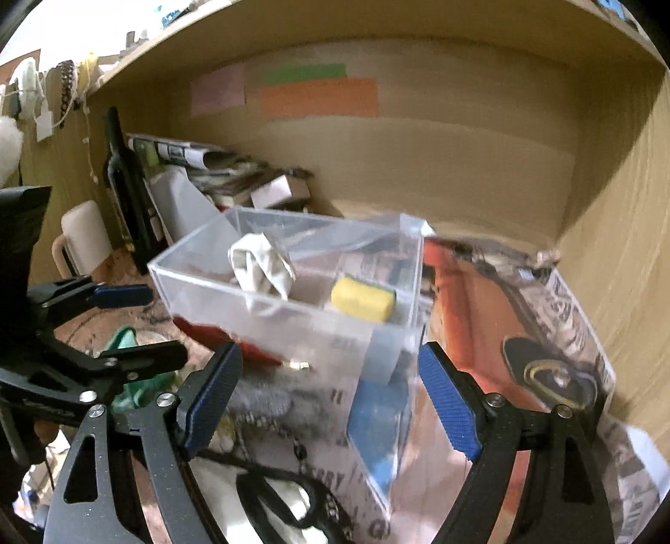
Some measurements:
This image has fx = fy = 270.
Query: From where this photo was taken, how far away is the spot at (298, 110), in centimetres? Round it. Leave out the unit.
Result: 37
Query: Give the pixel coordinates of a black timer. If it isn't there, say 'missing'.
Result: missing
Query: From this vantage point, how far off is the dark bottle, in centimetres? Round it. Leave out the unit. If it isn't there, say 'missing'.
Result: 30
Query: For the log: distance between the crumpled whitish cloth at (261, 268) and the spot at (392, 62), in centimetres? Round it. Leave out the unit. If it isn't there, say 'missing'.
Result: 33
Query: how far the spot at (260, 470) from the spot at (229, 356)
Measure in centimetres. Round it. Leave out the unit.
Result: 9
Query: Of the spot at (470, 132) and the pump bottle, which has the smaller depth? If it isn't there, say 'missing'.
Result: missing
